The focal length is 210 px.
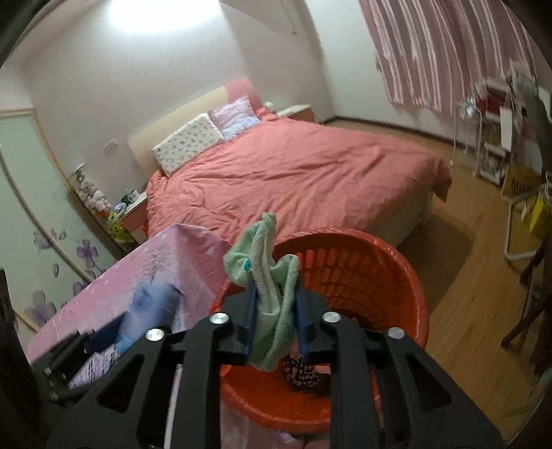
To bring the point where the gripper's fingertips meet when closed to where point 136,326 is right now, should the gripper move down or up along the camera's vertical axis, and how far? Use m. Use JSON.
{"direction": "down", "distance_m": 0.125}

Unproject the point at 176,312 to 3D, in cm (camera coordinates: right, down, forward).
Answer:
(-14.3, 12.3, 26.2)

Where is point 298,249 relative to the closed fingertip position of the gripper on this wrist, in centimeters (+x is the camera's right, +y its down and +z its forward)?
(3.2, -0.1, 19.2)

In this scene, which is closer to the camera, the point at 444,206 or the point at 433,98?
the point at 444,206

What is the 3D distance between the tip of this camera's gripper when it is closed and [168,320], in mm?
222

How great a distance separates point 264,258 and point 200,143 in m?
1.997

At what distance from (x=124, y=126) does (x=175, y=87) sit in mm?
657

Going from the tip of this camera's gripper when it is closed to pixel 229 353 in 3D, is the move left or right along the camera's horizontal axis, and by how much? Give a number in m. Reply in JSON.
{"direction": "left", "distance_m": 0.018}

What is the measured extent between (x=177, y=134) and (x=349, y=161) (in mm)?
1640

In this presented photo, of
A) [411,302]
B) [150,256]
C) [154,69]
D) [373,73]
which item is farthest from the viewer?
[373,73]

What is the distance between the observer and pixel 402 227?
82.2 centimetres

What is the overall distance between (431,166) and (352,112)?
210.7 cm

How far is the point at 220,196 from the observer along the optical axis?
3.509 ft

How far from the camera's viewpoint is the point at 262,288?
0.104 m

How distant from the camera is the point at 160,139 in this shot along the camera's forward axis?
1.755 metres

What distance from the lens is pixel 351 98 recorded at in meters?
2.241

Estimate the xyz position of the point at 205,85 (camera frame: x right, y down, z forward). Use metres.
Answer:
(-0.744, -1.463, 1.785)

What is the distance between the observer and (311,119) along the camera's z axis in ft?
6.996

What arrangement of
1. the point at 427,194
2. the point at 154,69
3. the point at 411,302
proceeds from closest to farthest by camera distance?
the point at 411,302, the point at 427,194, the point at 154,69

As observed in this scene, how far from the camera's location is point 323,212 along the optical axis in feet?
2.266

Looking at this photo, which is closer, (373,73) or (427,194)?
(427,194)

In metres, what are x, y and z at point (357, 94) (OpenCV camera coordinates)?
(0.995, -1.609, 2.118)

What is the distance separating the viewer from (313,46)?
203.4 cm

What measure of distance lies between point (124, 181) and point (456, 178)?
9.950 ft

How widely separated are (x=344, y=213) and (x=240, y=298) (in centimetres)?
60.4

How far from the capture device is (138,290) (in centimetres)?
32.4

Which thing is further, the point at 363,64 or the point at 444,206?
the point at 363,64
